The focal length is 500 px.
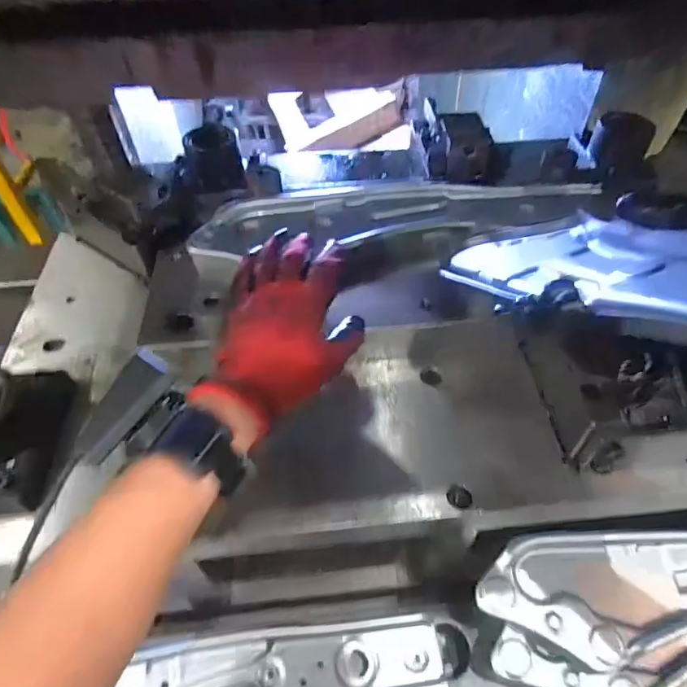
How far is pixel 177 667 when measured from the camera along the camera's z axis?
490mm

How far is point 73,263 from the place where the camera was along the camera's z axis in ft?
1.935

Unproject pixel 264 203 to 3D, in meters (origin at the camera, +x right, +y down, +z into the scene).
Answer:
(-0.084, -0.150, 0.529)

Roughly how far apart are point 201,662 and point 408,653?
0.203m

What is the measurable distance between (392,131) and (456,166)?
0.535 m

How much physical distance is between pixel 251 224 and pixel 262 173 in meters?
0.085

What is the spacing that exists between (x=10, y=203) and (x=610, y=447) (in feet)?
3.806

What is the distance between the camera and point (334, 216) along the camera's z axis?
1.741ft

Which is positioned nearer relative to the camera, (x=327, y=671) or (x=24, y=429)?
(x=24, y=429)

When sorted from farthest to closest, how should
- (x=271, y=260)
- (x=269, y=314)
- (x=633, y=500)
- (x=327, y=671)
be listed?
(x=327, y=671) → (x=633, y=500) → (x=271, y=260) → (x=269, y=314)

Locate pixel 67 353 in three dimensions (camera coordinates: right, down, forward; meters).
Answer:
(-0.276, 0.009, 0.504)

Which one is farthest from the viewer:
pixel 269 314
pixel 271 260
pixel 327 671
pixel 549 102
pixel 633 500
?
pixel 549 102

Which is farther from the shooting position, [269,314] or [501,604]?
[501,604]

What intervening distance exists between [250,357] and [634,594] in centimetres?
43.9

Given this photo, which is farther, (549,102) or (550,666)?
(549,102)

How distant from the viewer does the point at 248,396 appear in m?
0.329

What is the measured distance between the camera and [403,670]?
0.495 metres

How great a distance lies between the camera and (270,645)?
49.8cm

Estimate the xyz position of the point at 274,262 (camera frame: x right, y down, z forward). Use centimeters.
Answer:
(-5.4, -6.5, 39.6)

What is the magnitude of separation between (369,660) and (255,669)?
111mm

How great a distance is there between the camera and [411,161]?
695 mm

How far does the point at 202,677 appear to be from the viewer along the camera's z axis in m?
0.486

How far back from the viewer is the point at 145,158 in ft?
2.940
